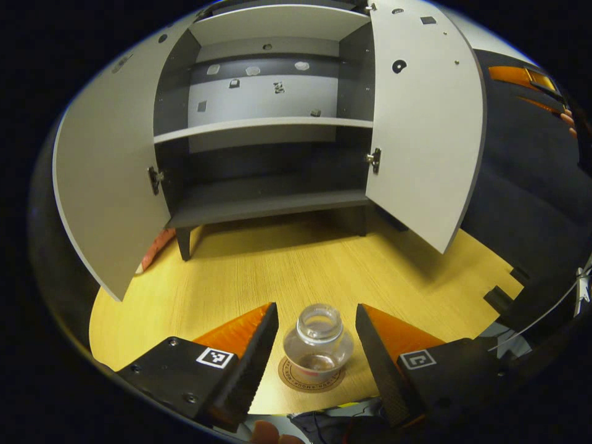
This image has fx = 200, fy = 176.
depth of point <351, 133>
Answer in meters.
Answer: 0.453 meters or so.
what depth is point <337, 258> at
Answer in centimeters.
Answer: 39.7 centimeters or so.
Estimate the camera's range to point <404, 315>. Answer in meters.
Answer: I'd say 0.256 meters.
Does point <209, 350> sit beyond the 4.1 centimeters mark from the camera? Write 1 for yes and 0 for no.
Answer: 1
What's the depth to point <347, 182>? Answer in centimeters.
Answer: Its depth is about 48.5 centimeters.
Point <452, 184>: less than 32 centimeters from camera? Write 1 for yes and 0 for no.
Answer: 1
